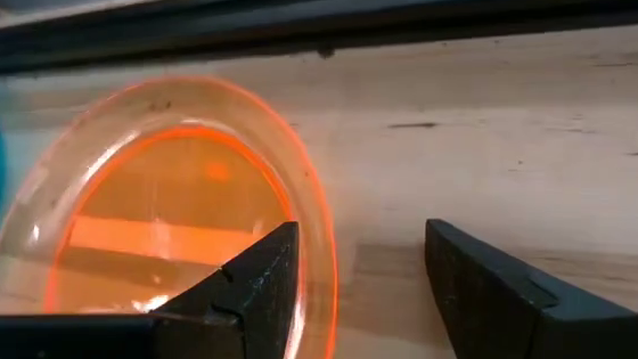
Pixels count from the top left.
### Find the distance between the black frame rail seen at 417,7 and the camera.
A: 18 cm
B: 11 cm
B: 11 cm

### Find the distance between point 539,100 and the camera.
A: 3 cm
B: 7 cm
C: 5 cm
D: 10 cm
D: 10 cm

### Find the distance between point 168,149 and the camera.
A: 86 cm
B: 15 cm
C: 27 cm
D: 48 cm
B: 15 cm

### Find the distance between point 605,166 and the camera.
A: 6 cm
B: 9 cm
B: 9 cm

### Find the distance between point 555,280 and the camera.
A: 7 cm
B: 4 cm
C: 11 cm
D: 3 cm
A: 7 cm

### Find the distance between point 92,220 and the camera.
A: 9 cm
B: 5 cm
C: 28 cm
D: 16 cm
D: 16 cm

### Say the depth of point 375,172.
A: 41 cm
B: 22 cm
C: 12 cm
C: 12 cm

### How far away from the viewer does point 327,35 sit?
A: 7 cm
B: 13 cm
B: 13 cm

